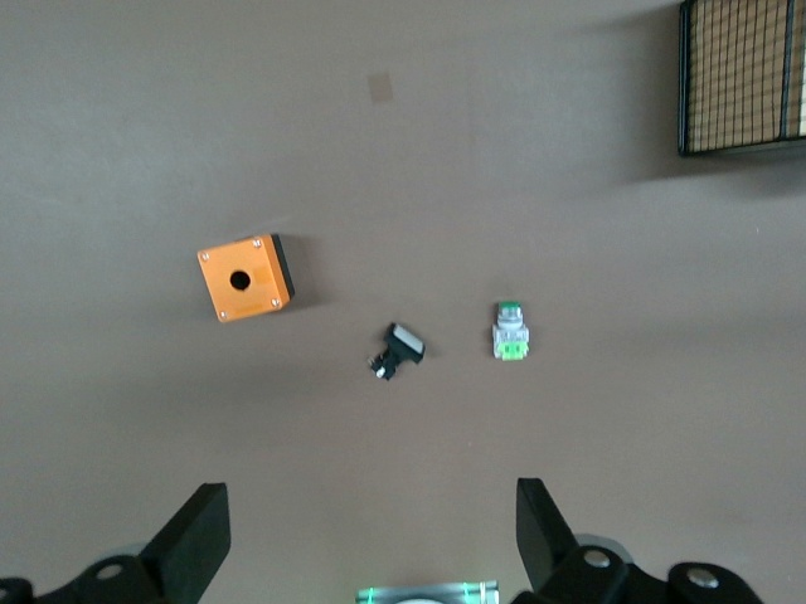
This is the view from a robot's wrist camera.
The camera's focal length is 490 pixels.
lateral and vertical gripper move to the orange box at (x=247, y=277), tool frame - left: 0.159 m, then up: 0.063 m
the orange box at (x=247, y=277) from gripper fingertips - 0.397 m
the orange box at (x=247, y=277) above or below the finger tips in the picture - above
